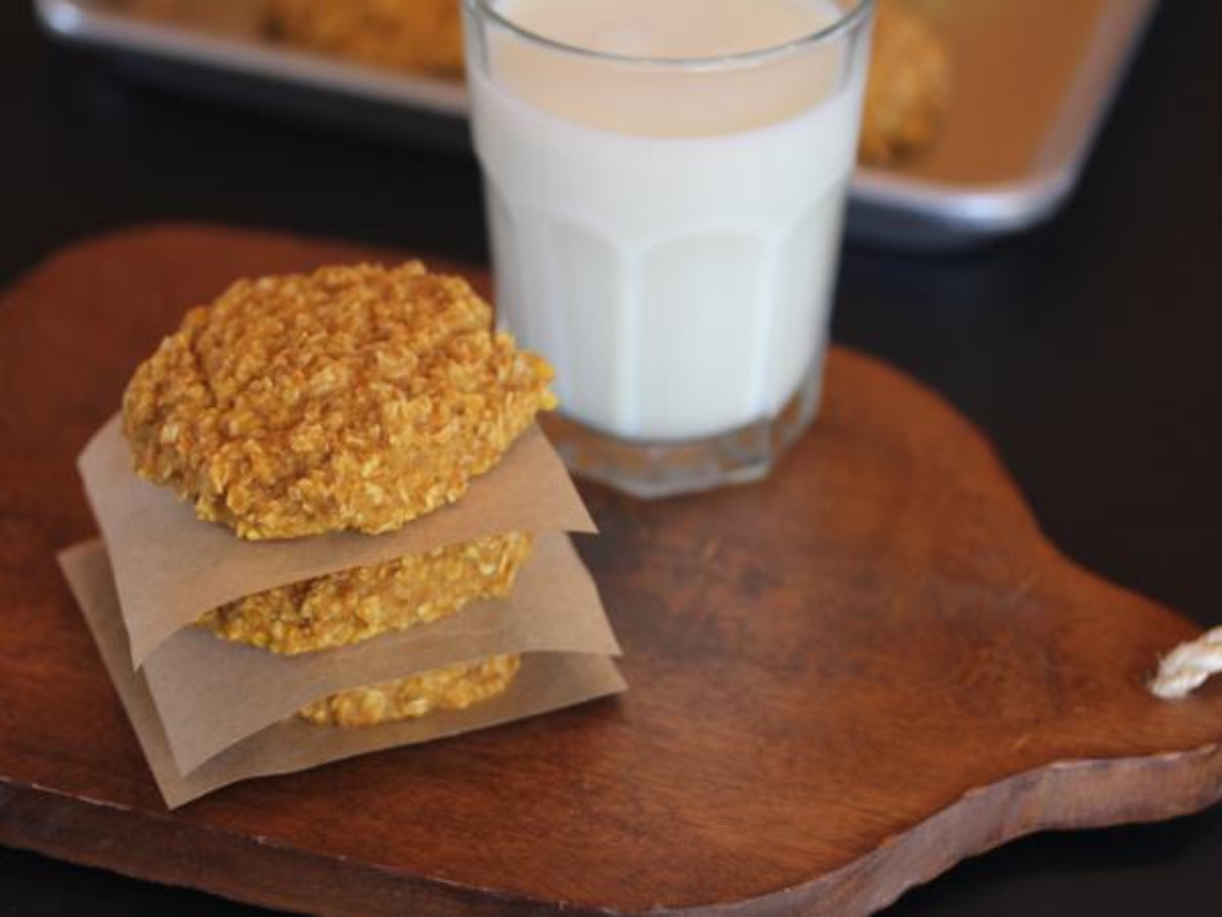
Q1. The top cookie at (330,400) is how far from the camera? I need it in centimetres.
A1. 50.6 cm.

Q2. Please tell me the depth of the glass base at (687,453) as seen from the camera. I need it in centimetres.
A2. 60.0 cm.

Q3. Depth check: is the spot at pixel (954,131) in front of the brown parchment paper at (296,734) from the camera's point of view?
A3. No.

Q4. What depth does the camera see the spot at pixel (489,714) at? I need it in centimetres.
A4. 53.0 cm.

